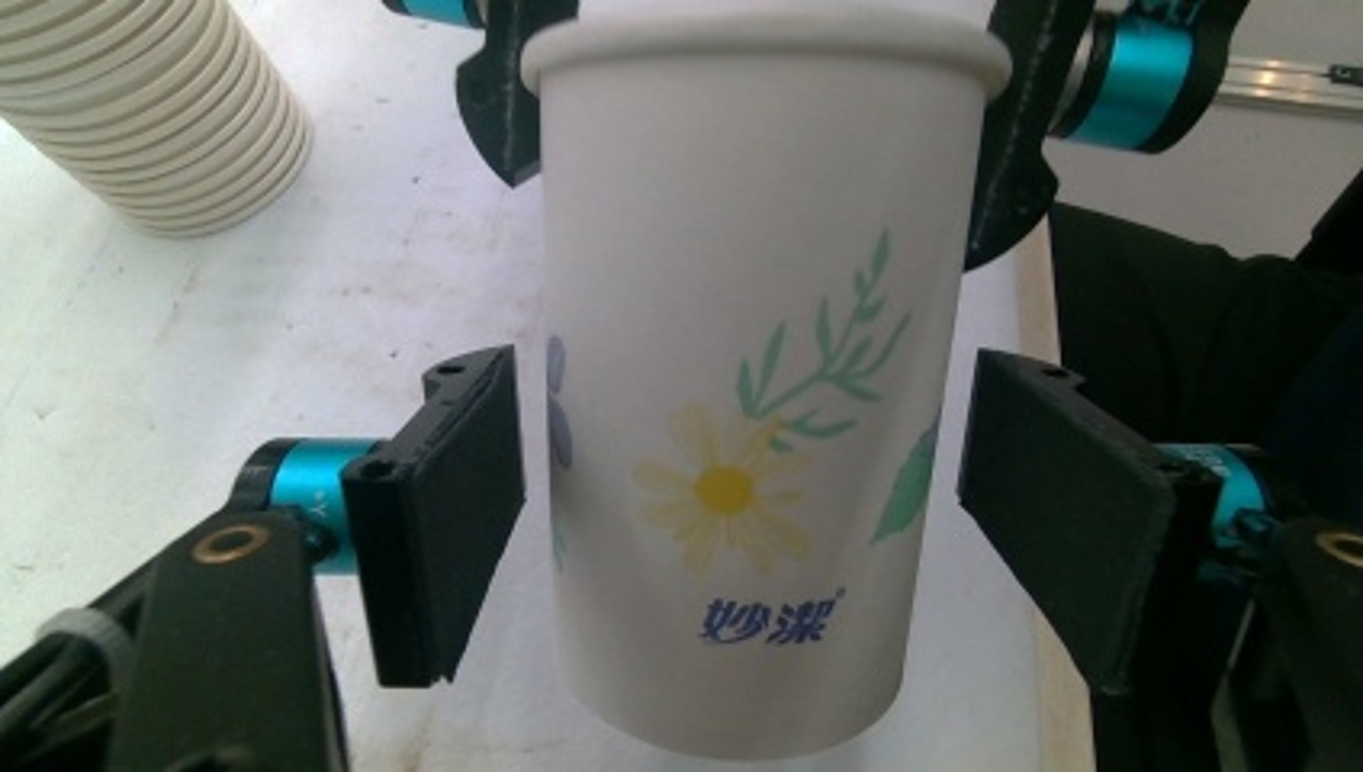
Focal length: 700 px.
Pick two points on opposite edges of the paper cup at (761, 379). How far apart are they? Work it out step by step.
Physical size ≈ 4.8 cm
Endpoints: (549, 387), (944, 373)
Size in the image = sqrt((944 - 549)^2 + (387 - 373)^2) = 395 px
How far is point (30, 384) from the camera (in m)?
0.216
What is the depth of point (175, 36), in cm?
19.5
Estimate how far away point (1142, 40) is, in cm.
8.5
